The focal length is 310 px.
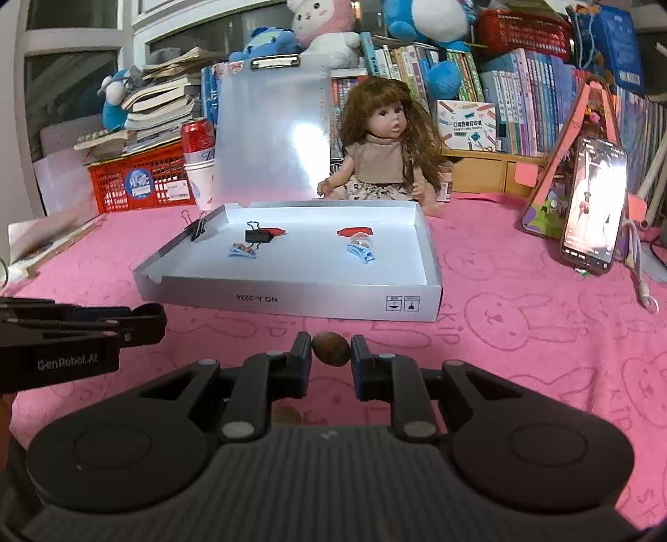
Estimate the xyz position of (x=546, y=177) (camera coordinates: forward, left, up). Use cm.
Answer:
(34.2, -30.0, 12.2)

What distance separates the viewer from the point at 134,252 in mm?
419

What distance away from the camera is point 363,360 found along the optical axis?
10.1 cm

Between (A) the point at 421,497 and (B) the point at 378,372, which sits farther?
(B) the point at 378,372

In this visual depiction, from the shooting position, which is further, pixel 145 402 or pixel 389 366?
pixel 389 366

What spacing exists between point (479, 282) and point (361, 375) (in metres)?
0.245

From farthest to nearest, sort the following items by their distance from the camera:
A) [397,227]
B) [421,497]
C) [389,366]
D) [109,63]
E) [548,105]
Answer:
1. [109,63]
2. [548,105]
3. [397,227]
4. [389,366]
5. [421,497]

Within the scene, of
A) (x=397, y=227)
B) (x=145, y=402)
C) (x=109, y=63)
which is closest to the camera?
(x=145, y=402)

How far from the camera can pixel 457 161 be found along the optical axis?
1.750 ft

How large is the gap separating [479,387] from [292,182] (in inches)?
20.27

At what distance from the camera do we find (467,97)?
527 mm

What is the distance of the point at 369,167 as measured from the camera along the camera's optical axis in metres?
0.509

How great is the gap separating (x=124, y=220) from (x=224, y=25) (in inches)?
24.42

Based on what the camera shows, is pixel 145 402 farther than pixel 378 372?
No

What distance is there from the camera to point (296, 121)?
1.751 feet

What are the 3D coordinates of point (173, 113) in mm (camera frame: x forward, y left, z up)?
(541, 332, 323)

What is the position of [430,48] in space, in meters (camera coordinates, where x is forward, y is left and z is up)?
(0.496, -0.203, 0.444)

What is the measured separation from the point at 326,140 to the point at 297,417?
0.483 meters

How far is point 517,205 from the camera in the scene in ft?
1.644

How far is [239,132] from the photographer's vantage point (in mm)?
542

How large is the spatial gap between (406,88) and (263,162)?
28.6 centimetres

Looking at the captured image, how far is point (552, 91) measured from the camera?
44.6 centimetres

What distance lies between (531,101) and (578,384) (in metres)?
0.564
